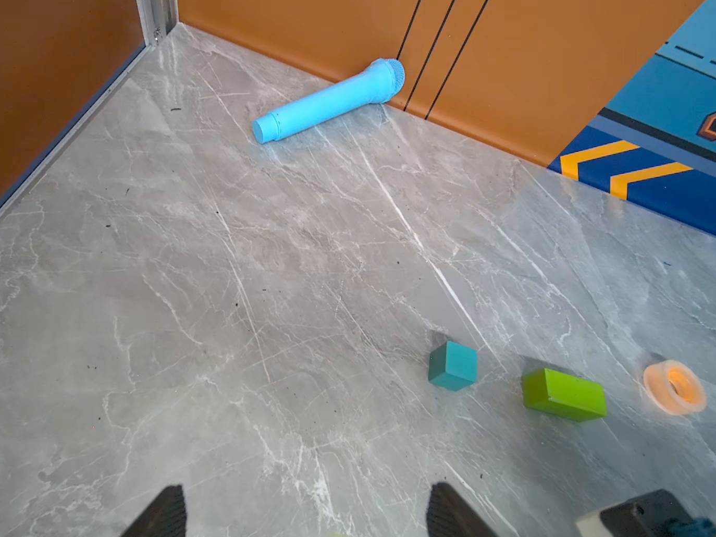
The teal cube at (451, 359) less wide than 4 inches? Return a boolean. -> True
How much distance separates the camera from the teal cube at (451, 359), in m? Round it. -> Around 0.31 metres.
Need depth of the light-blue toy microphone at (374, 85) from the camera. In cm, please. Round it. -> 46 centimetres.
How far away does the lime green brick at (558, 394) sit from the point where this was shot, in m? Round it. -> It's roughly 0.32 metres from the lens.
